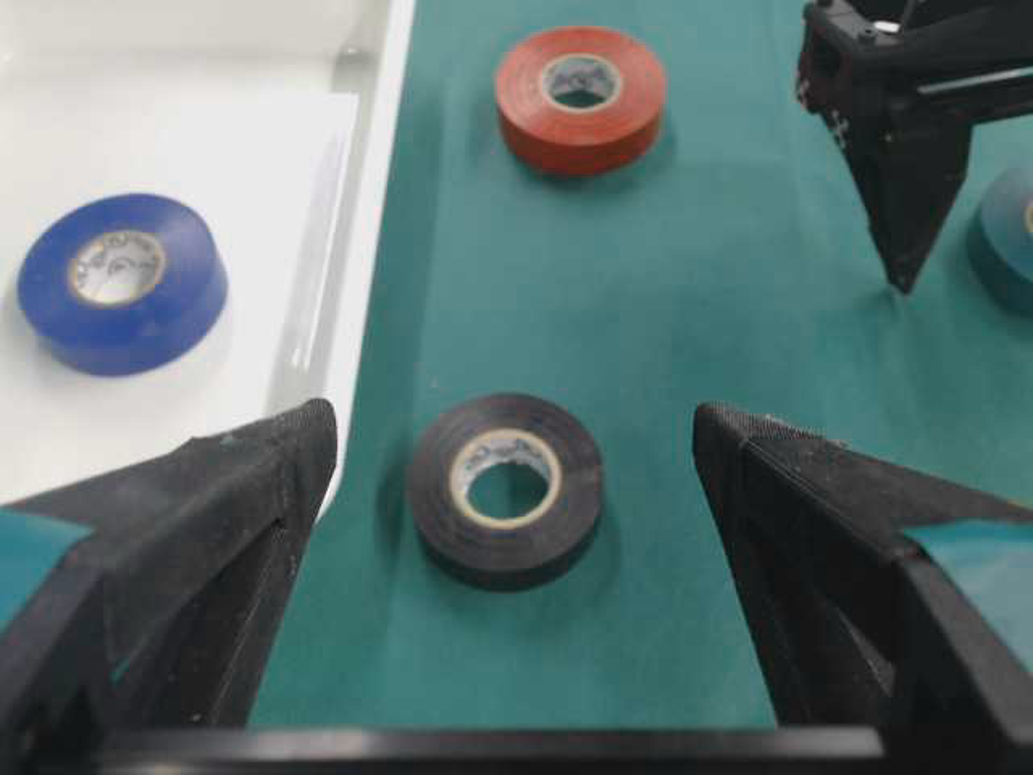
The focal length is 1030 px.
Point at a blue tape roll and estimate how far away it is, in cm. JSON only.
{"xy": [123, 281], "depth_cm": 41.0}
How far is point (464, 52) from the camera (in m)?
0.487
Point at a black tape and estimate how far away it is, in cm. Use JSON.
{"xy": [489, 552], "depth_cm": 33.2}
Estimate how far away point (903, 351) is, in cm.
38.9
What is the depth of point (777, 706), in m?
0.132
